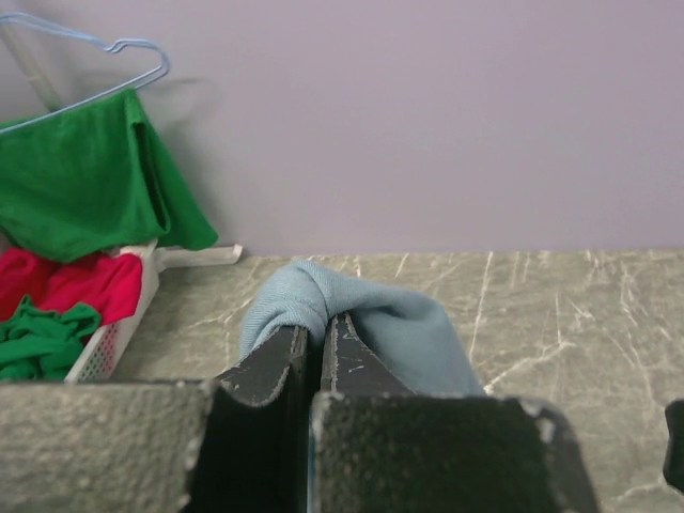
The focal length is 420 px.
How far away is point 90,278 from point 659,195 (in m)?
0.929

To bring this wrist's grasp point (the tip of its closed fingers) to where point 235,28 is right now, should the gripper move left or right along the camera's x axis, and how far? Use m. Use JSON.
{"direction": "left", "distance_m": 0.130}

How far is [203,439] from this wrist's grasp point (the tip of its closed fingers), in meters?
0.114

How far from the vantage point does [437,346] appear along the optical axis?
159 millimetres

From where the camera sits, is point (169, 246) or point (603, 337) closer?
point (603, 337)

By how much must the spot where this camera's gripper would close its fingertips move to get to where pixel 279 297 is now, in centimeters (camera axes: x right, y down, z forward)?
(-1.2, -0.6, -2.3)

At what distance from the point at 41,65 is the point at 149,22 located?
17.5 cm

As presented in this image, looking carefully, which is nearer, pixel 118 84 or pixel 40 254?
pixel 118 84

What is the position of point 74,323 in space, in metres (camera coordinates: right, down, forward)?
(-0.375, 0.090, 0.583)

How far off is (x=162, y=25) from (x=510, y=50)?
0.449 metres

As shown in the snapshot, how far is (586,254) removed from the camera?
0.711 meters

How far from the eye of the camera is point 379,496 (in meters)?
0.029

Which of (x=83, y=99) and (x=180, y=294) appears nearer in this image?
(x=83, y=99)

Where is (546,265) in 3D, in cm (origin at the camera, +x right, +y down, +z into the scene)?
(34.9, 1.1, 70.5)

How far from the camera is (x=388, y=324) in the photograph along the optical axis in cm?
14.9

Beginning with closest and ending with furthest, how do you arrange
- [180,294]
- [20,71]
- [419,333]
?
1. [419,333]
2. [20,71]
3. [180,294]

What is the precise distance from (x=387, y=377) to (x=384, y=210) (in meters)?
0.644

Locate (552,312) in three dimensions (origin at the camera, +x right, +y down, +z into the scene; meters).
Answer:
(0.324, 0.082, 0.637)

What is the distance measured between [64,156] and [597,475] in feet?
2.683

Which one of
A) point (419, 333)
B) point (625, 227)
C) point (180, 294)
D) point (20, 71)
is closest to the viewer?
point (419, 333)

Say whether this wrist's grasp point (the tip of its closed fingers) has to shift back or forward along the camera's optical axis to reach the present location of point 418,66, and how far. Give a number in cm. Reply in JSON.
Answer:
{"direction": "forward", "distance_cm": 39.5}

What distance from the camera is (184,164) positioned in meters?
0.699

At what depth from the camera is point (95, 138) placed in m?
0.595

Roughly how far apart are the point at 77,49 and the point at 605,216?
32.73 inches

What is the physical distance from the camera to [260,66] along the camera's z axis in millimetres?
569

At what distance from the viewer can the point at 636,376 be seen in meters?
0.549

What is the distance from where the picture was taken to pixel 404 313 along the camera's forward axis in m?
0.154
